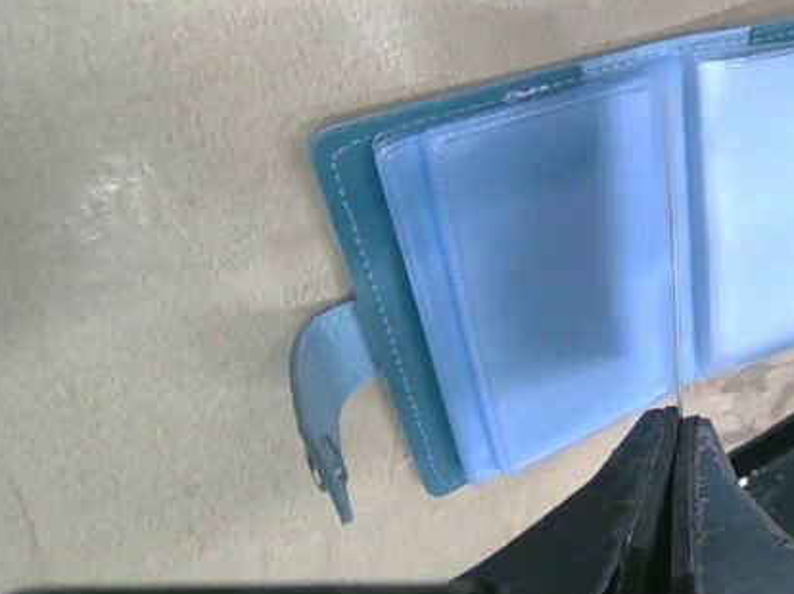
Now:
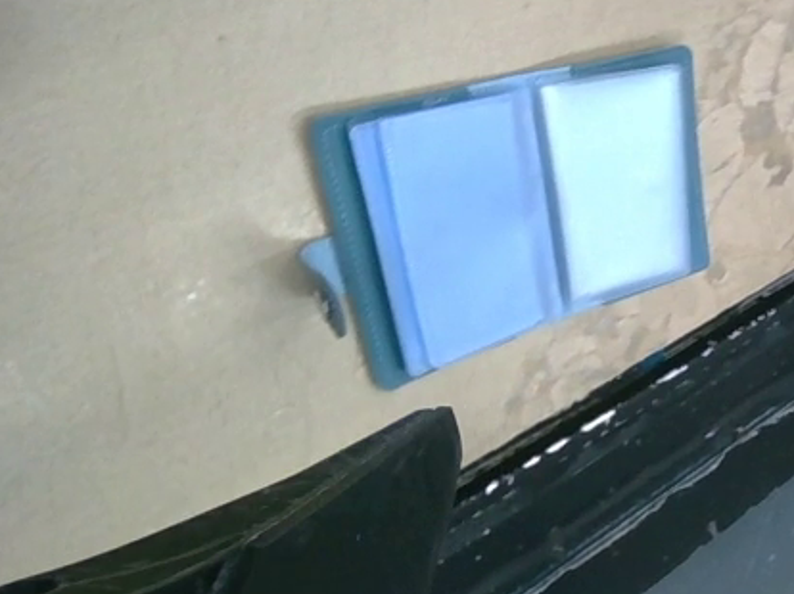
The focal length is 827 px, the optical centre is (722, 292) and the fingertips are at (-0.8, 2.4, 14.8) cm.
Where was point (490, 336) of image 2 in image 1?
[590, 422]
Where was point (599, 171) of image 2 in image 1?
[773, 187]
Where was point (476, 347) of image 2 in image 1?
[569, 440]
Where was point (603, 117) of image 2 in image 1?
[791, 108]
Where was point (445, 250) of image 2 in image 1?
[530, 306]
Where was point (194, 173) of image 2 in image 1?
[118, 219]
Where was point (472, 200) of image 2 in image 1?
[574, 233]
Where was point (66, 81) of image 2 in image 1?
out of view
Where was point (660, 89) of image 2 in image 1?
out of view
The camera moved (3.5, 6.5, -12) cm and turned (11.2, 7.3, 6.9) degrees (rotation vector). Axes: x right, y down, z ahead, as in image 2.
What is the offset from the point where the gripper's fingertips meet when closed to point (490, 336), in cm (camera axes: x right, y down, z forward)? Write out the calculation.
Match in image 1: (590, 422)
Lens distortion: small
With the camera's turn undone = (590, 422) rotated by (-11.2, -7.3, -6.9) degrees = (497, 625)
Disparity in y = 625 - 336 = 289 px
Pixels from centre = 625 - 292 = 333 px
Depth = (focal length * move down - pixels from centre * move ahead) / disparity = (827 * 6.5 - 333 * (-12)) / 289 = (5375.5 - (-3996)) / 289 = 9371.5 / 289 = 32.4 cm
Right of the camera = (x - centre x) * depth / focal length = (490 - 722) * 32.4 / 827 = -9.1 cm
Down from the camera = (y - centre y) * depth / focal length = (336 - 292) * 32.4 / 827 = 1.7 cm
Offset = (right, down, depth) - fingertips = (-9.1, 1.7, 32.4) - (-0.8, 2.4, 14.8) = (-8.3, -0.7, 17.6) cm
If I closed now, would that point be between the fingertips? no
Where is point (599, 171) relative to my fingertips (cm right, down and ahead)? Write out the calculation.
Match in image 1: (773, 187)
Lens distortion: small
With the camera's turn undone = (773, 187) rotated by (-11.2, -7.3, -6.9) degrees = (664, 350)
Disparity in y = 350 - 171 = 179 px
Pixels from centre = 350 - 292 = 58 px
Depth = (focal length * move down - pixels from centre * move ahead) / disparity = (827 * 6.5 - 58 * (-12)) / 179 = (5375.5 - (-696)) / 179 = 6071.5 / 179 = 33.9 cm
Right of the camera = (x - centre x) * depth / focal length = (599 - 722) * 33.9 / 827 = -5.0 cm
Down from the camera = (y - centre y) * depth / focal length = (171 - 292) * 33.9 / 827 = -5.0 cm
Offset = (right, down, depth) - fingertips = (-5.0, -5.0, 33.9) - (-0.8, 2.4, 14.8) = (-4.2, -7.4, 19.1) cm
If I closed now, would that point be between the fingertips? no
